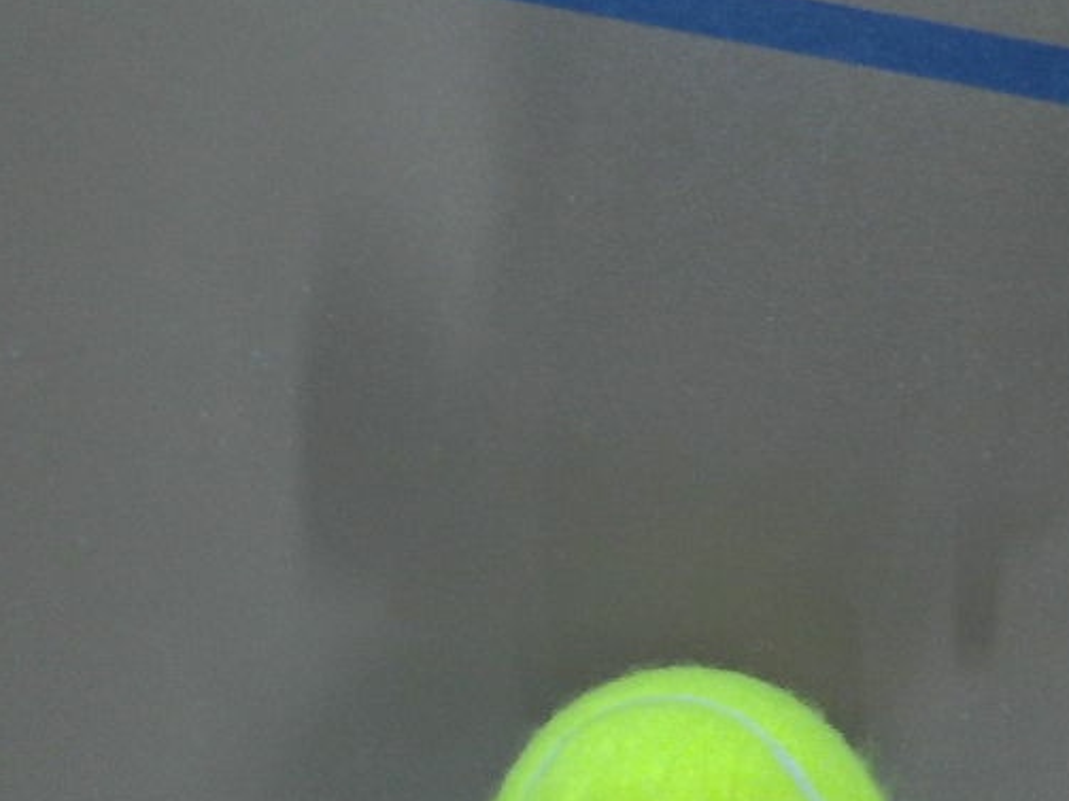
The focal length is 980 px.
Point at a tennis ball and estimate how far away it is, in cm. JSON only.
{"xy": [681, 770], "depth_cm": 14.3}
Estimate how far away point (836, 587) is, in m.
0.19
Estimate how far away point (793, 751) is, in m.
0.15
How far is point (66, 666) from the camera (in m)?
0.20
